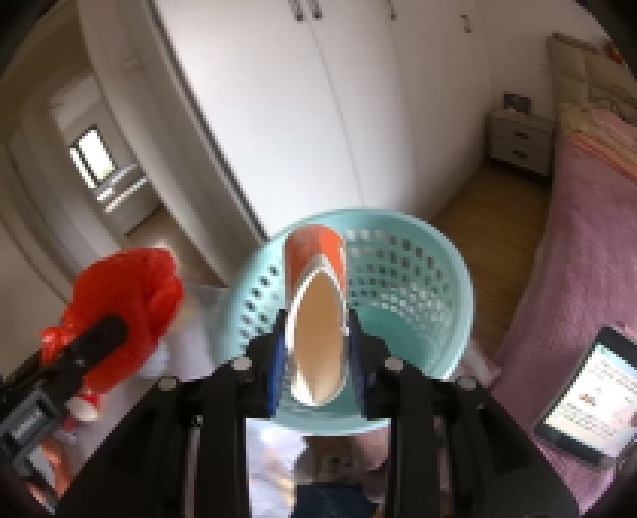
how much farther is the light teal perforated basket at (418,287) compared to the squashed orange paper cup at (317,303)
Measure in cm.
Roughly 20.9 cm.
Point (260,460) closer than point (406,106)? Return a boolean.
True
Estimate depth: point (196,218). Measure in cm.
Roughly 104.2 cm.
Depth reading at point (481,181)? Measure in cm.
Roughly 134.8 cm.
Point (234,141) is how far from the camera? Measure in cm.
Roughly 46.5 cm.
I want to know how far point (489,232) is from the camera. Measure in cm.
Roughly 106.7 cm.
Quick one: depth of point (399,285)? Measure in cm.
Roughly 35.6 cm.
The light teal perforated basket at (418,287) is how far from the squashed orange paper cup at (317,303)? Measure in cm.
Roughly 25.1 cm.
